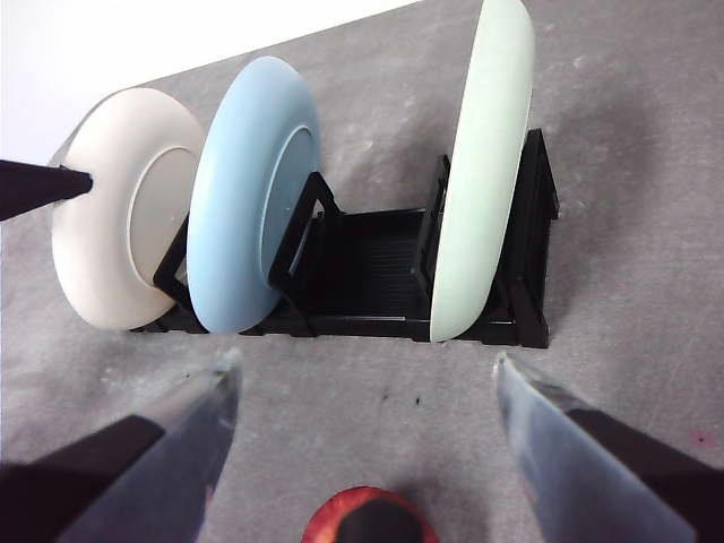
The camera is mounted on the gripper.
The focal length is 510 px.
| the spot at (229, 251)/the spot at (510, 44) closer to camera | The spot at (510, 44). |
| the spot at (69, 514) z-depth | 0.07 m. |
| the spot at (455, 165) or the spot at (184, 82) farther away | The spot at (184, 82). |
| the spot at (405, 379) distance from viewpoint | 0.36 m. |
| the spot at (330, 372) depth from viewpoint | 0.39 m. |
